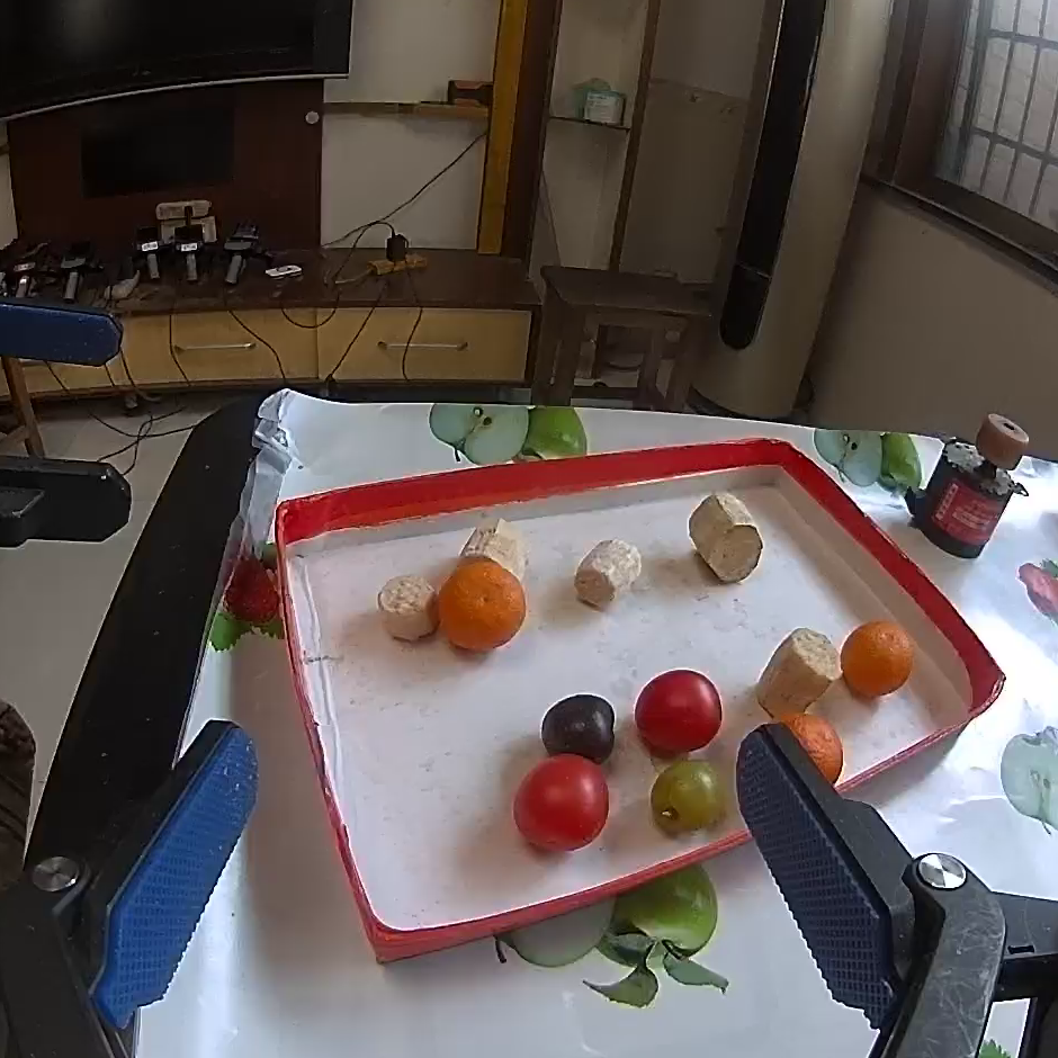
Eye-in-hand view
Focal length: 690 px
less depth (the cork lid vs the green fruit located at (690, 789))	The green fruit.
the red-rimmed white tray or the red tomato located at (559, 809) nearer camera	The red tomato.
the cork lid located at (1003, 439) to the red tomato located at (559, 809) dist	14 in.
